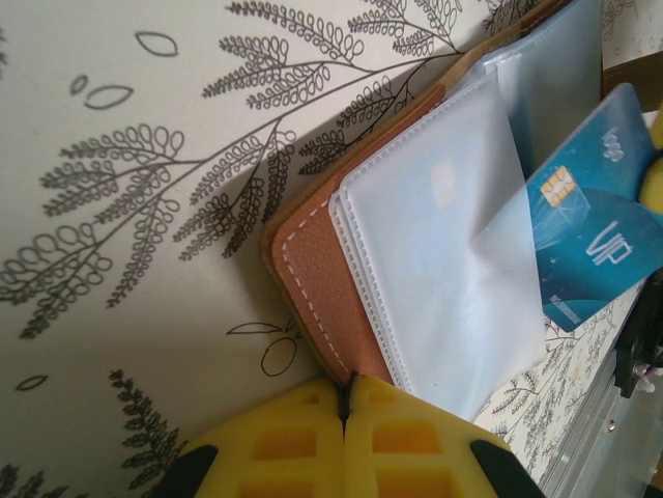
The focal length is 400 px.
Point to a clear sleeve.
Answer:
(445, 260)

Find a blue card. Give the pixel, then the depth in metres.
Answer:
(591,250), 0.124 metres

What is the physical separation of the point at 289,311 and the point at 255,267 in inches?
0.52

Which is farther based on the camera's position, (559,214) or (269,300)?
(559,214)

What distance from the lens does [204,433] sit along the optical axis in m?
0.07

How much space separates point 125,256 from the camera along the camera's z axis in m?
0.06

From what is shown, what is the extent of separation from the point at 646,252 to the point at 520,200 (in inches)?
2.37

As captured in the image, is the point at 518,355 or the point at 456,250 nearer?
the point at 456,250

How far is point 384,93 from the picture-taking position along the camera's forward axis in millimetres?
88

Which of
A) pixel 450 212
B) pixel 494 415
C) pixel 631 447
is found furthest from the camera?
pixel 631 447

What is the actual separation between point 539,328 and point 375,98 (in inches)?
4.03

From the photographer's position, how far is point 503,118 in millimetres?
101

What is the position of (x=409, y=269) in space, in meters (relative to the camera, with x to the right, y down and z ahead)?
(0.016, 0.004, 0.088)

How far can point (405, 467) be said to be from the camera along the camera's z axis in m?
0.06

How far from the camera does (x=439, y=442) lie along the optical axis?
6.3cm

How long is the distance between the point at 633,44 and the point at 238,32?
0.715 ft

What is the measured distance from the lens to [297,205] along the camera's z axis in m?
0.07

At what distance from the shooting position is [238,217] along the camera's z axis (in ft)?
0.23

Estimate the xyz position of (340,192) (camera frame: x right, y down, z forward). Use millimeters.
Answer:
(1, -10, 71)
